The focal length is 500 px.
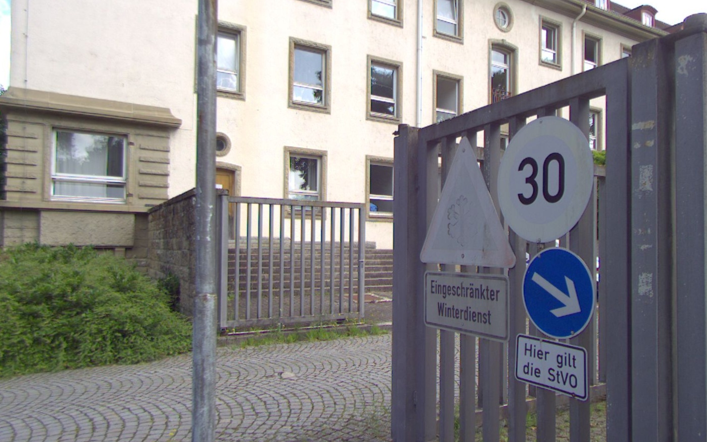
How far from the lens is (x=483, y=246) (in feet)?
8.76

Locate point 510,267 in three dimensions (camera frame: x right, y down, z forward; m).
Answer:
(1.33, 0.38, 4.18)

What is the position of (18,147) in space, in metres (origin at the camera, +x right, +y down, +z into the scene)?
(-8.48, -1.79, 12.74)

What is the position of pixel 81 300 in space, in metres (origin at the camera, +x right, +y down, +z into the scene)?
(-3.97, 1.12, 7.28)

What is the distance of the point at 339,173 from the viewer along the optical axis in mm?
17196

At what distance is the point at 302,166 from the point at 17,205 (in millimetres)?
9362

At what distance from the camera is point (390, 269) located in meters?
3.45

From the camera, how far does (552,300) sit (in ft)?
40.9

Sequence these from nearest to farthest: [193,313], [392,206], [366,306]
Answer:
[392,206] < [193,313] < [366,306]

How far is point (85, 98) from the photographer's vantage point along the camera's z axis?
13468 millimetres

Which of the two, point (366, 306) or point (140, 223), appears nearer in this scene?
point (366, 306)

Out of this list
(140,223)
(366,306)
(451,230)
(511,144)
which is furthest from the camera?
(140,223)

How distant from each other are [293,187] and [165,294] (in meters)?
8.51

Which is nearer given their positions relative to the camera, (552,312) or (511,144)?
(511,144)

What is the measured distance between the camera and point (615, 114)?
204 cm

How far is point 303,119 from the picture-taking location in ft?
54.4

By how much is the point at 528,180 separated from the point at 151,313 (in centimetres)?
641

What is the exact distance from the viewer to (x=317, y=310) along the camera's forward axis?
8.89 meters

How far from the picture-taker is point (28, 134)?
12872mm

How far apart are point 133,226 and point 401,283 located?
493 inches

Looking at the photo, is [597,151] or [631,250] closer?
[631,250]

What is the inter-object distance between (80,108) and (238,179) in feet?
14.9

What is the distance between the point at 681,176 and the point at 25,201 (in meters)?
14.3
